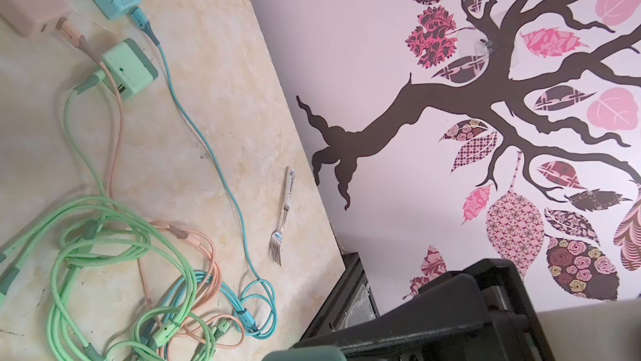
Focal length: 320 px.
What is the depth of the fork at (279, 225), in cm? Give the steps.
Actual span ≈ 16.7 cm
Edges: (273, 261), (289, 167)
Span in pixels = √((289 − 273)² + (261 − 167)²) = 95 px
Distance = focal length × actual span ÷ span in pixels = 320 × 16.7 ÷ 95 = 56.3 cm
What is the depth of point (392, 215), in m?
0.688
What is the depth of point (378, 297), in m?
0.772
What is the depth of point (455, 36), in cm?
53.7
